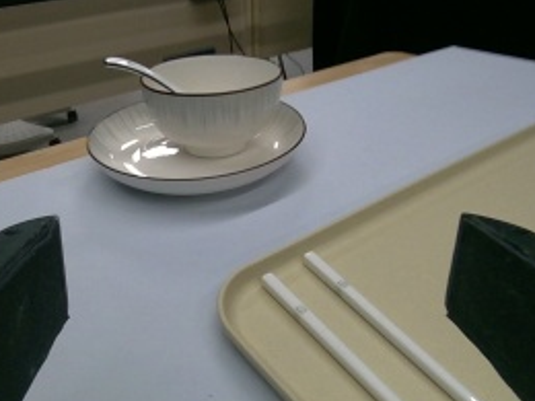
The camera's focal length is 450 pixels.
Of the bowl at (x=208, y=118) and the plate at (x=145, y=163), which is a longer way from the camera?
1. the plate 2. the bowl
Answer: 1.
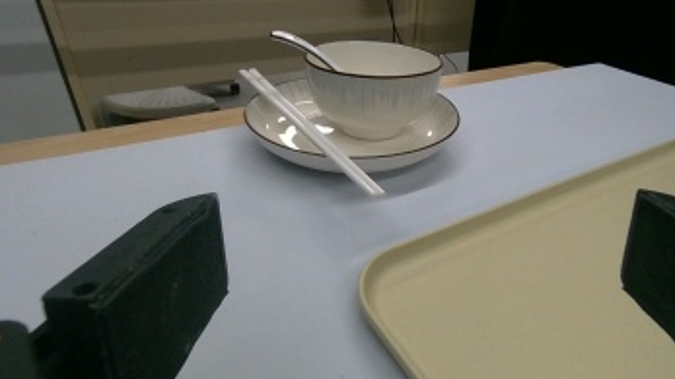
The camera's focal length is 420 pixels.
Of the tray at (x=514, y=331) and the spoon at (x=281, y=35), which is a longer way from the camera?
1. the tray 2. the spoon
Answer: 2.
